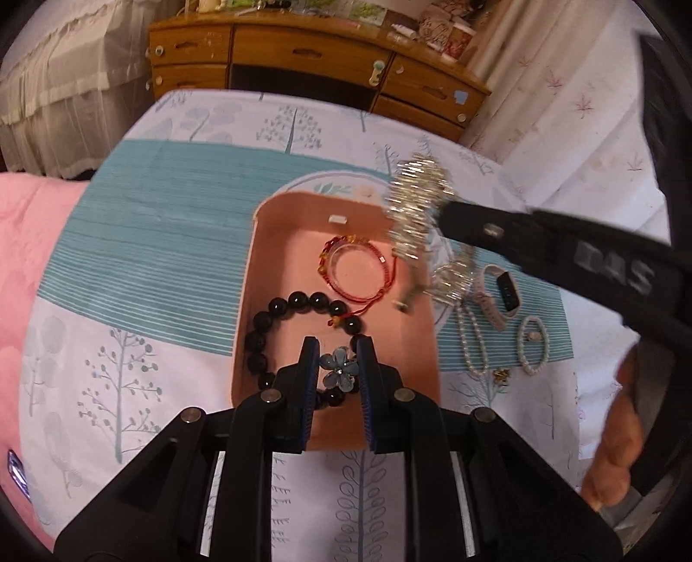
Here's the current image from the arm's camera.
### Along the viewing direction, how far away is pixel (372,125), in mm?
~345 millimetres

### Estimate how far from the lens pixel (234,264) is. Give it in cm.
~19.4 centimetres

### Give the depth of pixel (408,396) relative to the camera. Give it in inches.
~3.0 inches

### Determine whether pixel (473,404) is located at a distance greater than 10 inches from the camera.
nope

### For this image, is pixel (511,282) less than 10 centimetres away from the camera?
nope

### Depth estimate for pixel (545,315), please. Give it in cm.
~26.2 centimetres

